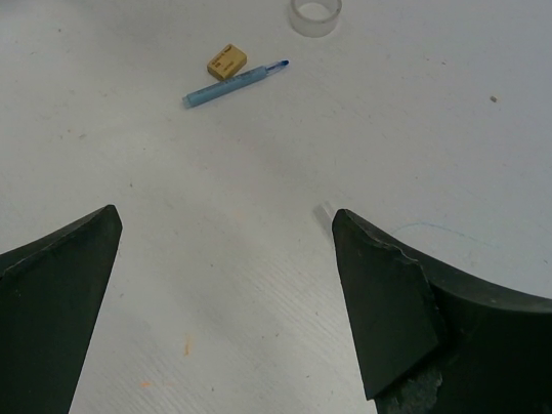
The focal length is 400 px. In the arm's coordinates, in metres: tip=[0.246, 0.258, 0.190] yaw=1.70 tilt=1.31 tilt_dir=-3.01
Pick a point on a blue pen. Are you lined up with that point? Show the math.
Blue pen: at (256, 75)
Where the gripper would land if lowered straight down: (236, 288)
Gap right in the picture ~ 0.015 m
Gap up in the picture ~ 0.189 m
Picture right, in the arm's axes = (cos(yaw), sin(yaw)) = (cos(1.70), sin(1.70)) = (-0.129, 0.992)
Picture up, in the arm's axes = (-sin(yaw), cos(yaw)) = (-0.992, -0.129)
Move = gap right * picture right + gap up * picture up = 0.015 * (-0.129, 0.992) + 0.189 * (-0.992, -0.129) = (-0.189, -0.010) m
Goal = tip + move = (0.246, 0.258) + (-0.189, -0.010) = (0.057, 0.248) m
Length of the move = sqrt((-0.189)**2 + (-0.010)**2) = 0.189 m
Lined up (within 0.02 m)? 0.189 >= 0.02, so no
